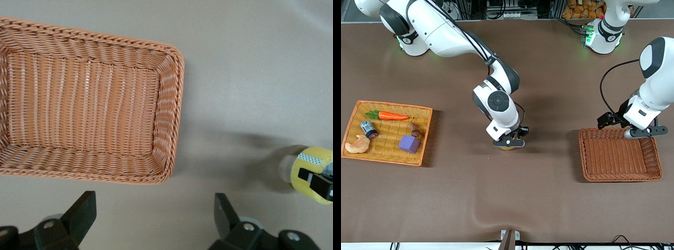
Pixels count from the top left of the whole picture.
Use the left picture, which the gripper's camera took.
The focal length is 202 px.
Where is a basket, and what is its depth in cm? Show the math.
Position in the image: (172, 104)
Edge pixels: (82, 179), (93, 32)
Size in pixels = √((93 − 82)² + (179 − 32)²) = 147 px
Real size ≈ 24.5 cm
Depth = focal length × real size / size in pixels = 202 × 24.5 / 147 = 33.7 cm
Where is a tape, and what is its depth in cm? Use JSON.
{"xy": [306, 174], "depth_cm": 41.3}
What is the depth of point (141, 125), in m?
0.402
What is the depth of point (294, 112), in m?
0.451
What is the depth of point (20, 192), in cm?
39.1
